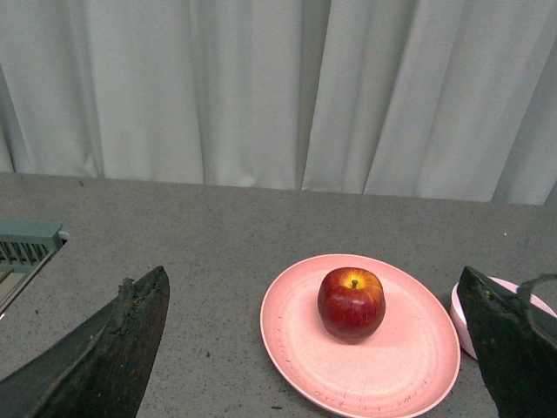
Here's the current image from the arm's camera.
Which vertical way does the arm shift, in its camera's picture, to aim straight at the apple at 351,296?
Options: down | up
down
How far left or right of the fingertips is the apple at 351,296?
Options: right by 6.8cm | left by 6.8cm
right by 6.8cm
how much further forward from the gripper tips to the apple at 351,296
Options: 5.1cm | 2.6cm | 10.1cm | 19.7cm
19.7cm
